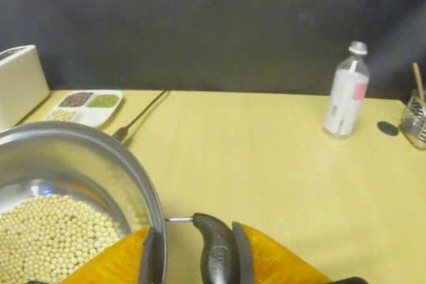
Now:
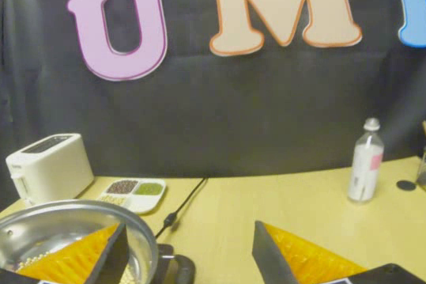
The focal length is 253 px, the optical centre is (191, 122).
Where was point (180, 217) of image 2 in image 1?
[133, 132]
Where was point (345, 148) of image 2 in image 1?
[325, 75]
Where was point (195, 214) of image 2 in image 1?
[151, 129]
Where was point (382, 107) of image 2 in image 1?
[370, 35]
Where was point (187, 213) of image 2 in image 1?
[142, 128]
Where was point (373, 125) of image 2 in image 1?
[359, 49]
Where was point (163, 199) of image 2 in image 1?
[118, 112]
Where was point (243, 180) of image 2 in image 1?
[207, 98]
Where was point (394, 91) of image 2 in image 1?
[385, 25]
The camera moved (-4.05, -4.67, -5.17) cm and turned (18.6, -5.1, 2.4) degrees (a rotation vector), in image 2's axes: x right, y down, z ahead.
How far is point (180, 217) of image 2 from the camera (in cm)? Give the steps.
In image 1: (133, 132)
Lens distortion: too large to triangulate
Estimated depth ~ 50.3 cm
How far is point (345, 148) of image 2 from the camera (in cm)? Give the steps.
In image 1: (325, 75)
Lens distortion: too large to triangulate
Estimated depth ~ 57.6 cm
